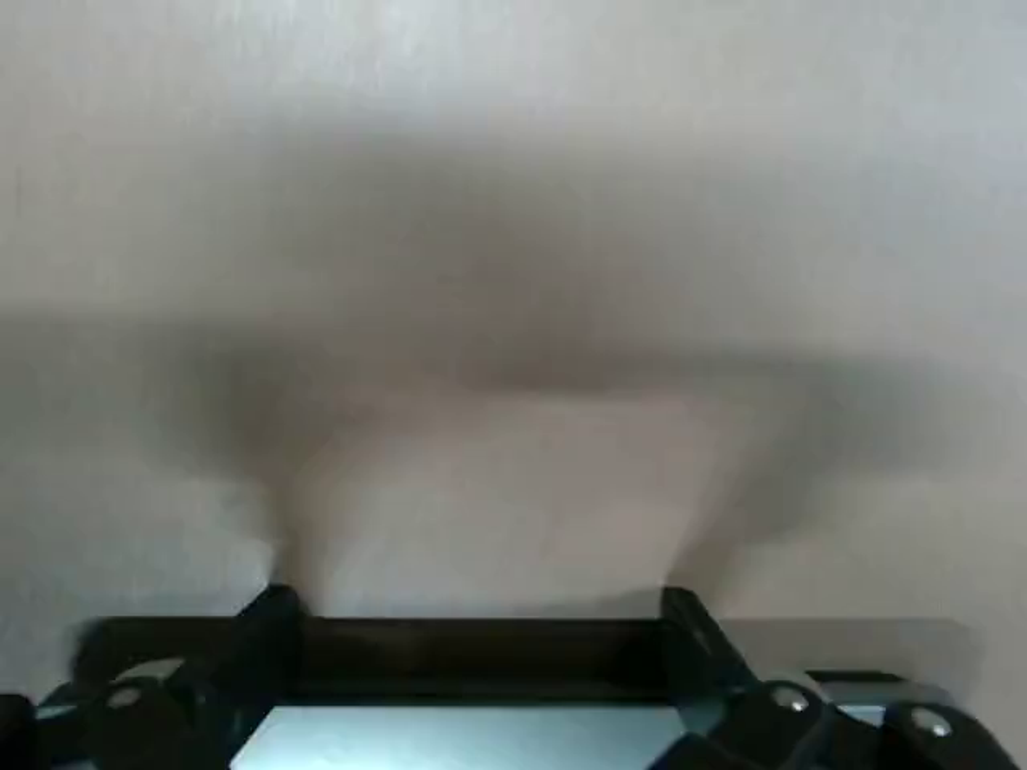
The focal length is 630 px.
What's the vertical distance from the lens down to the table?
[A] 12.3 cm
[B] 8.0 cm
A
